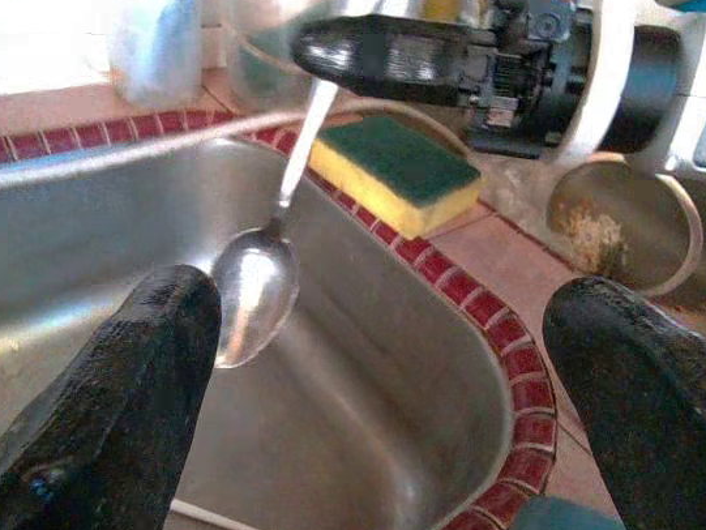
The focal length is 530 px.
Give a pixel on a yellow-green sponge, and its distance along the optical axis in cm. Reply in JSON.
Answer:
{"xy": [402, 172], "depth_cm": 32.8}

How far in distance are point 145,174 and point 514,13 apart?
288mm

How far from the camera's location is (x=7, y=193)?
0.324 m

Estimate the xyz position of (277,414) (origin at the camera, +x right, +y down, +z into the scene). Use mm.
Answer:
(-57, 112, 394)

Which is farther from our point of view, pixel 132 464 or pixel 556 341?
pixel 556 341

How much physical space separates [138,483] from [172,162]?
345mm

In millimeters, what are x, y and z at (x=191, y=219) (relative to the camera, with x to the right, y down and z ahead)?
(-130, -36, 420)

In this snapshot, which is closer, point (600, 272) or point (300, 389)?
point (300, 389)

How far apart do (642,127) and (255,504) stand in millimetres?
309

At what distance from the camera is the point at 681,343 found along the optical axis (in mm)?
73

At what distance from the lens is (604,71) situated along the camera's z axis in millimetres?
170

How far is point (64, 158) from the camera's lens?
1.107 feet

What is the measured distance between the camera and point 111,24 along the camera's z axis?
0.349 metres

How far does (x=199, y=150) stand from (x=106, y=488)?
1.155ft

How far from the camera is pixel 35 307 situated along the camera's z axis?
1.276 ft

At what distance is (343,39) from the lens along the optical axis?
0.601 feet

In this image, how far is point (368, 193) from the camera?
1.078 ft

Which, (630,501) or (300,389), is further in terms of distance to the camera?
(300,389)
